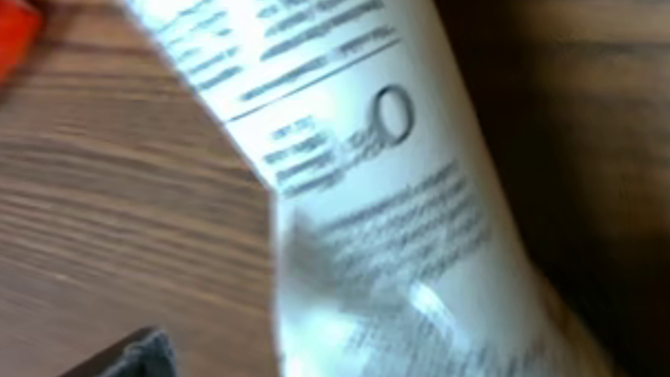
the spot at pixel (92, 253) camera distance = 8.7 in
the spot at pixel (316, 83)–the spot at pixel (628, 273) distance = 2.4 in
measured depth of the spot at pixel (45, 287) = 9.8 in
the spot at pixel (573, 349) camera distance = 4.1 in
